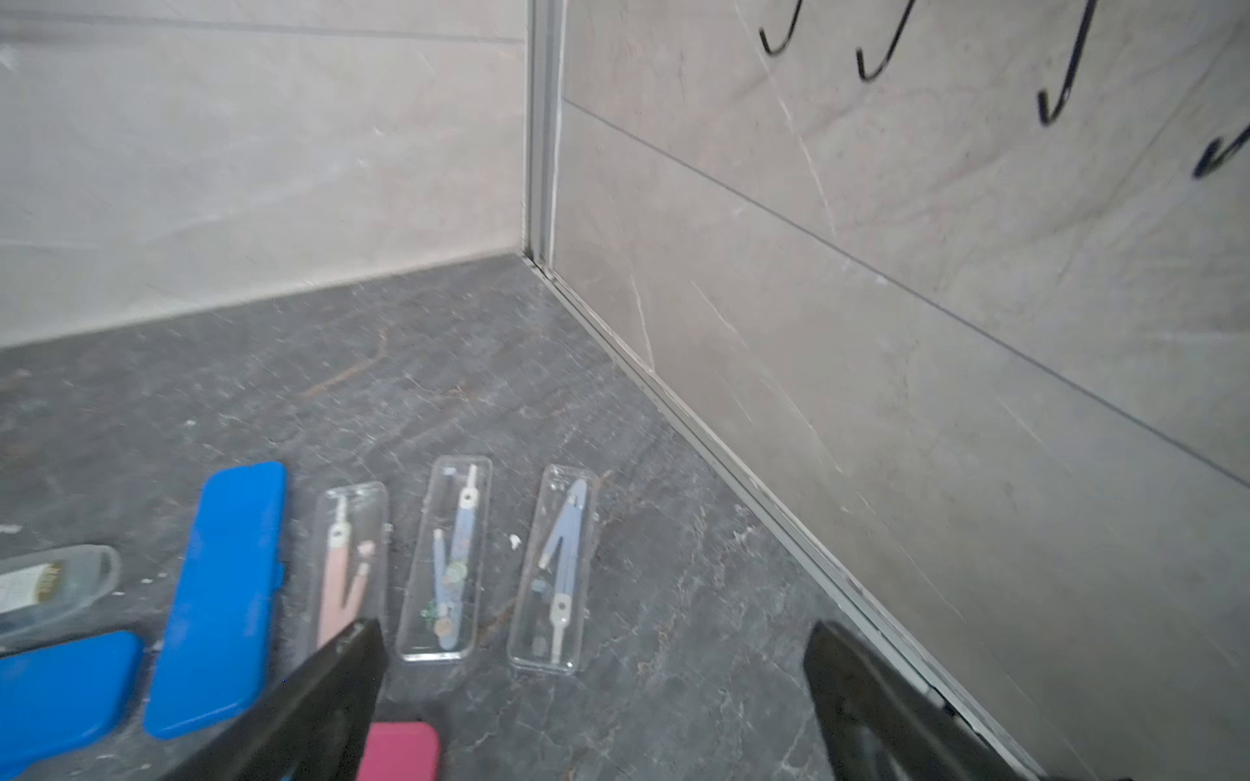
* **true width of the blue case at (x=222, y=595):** 5.7 cm
